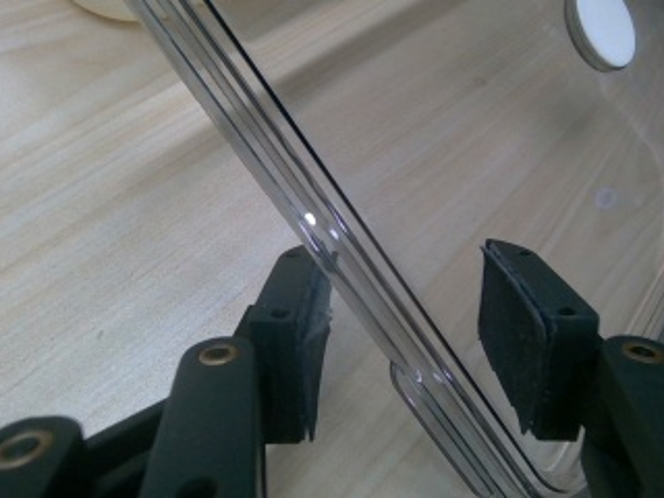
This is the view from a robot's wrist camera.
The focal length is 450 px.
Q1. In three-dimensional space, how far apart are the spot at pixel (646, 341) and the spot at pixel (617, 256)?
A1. roughly 12.2 cm

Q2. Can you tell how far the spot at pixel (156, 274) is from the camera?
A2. roughly 13.5 cm

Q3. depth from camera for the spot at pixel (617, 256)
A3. roughly 17.0 cm

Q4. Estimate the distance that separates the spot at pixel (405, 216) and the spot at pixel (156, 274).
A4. roughly 8.3 cm

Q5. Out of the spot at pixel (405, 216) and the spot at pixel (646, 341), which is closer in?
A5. the spot at pixel (646, 341)

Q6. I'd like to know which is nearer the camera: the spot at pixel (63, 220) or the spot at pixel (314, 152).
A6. the spot at pixel (63, 220)

